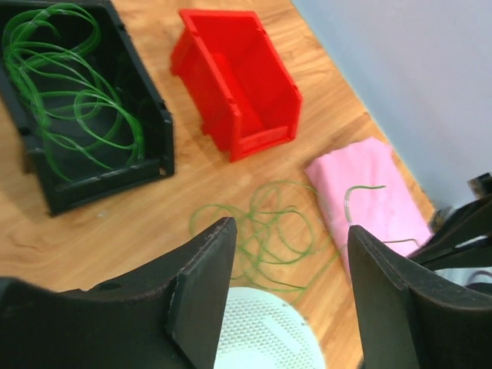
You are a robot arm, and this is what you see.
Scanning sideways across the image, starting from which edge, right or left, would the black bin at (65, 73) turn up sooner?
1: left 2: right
1: left

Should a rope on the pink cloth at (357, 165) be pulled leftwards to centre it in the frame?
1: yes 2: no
1: yes

